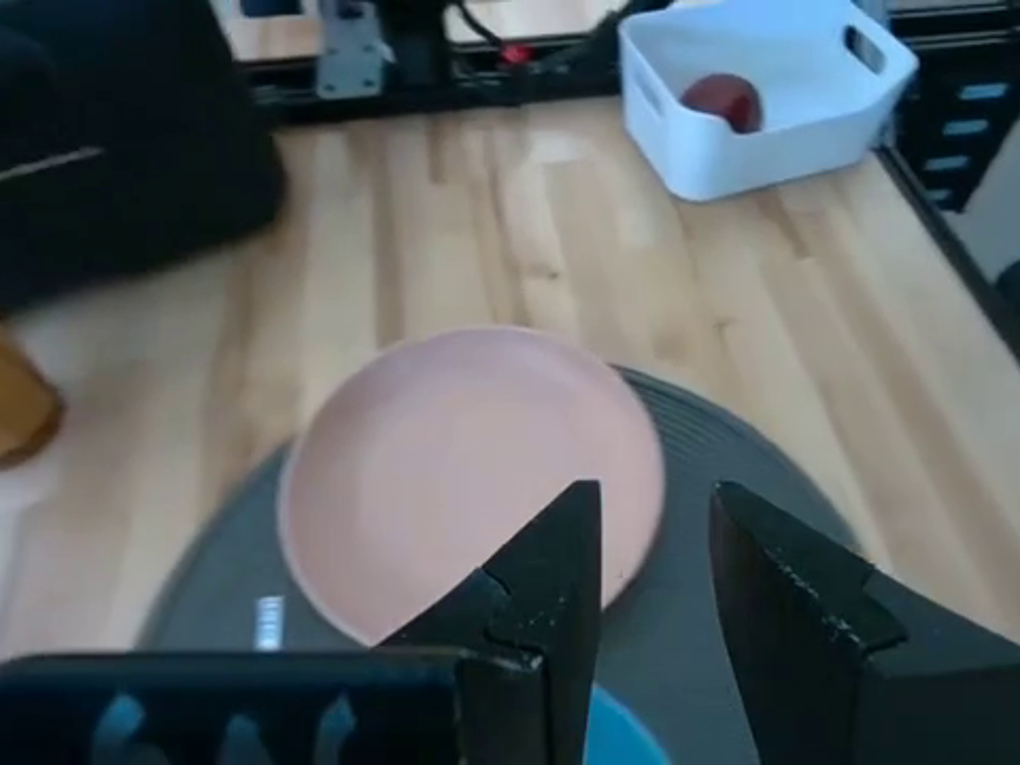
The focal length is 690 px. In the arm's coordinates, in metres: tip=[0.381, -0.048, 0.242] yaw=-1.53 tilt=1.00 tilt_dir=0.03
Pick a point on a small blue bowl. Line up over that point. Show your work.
Small blue bowl: at (615, 732)
Where the gripper would land: (615, 739)
Gap right in the picture ≈ 0.000 m
Gap up in the picture ≈ 0.003 m
Picture right, in the arm's axes = (cos(yaw), sin(yaw)) = (cos(-1.53), sin(-1.53)) = (0.041, -0.999)
Picture up, in the arm's axes = (-sin(yaw), cos(yaw)) = (0.999, 0.041)
Move = gap right · picture right + gap up · picture up = 0.000 · (0.041, -0.999) + 0.003 · (0.999, 0.041) = (0.003, 0.000) m
Goal = tip + move = (0.381, -0.048) + (0.003, 0.000) = (0.384, -0.048) m
Length of the move = √(0.003² + 0.000²) = 0.003 m
Lined up already (within 0.02 m)? 0.003 < 0.02, so yes
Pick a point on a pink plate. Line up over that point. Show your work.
Pink plate: at (487, 415)
Where the gripper would land: (615, 739)
Gap right in the picture ≈ -0.071 m
Gap up in the picture ≈ 0.184 m
Picture right, in the arm's axes = (cos(yaw), sin(yaw)) = (cos(-1.53), sin(-1.53)) = (0.041, -0.999)
Picture up, in the arm's axes = (-sin(yaw), cos(yaw)) = (0.999, 0.041)
Move = gap right · picture right + gap up · picture up = -0.071 · (0.041, -0.999) + 0.184 · (0.999, 0.041) = (0.181, 0.078) m
Goal = tip + move = (0.381, -0.048) + (0.181, 0.078) = (0.562, 0.030) m
Length of the move = √(0.181² + 0.078²) = 0.197 m
Lined up already (within 0.02 m)? 0.197 ≥ 0.02, so no
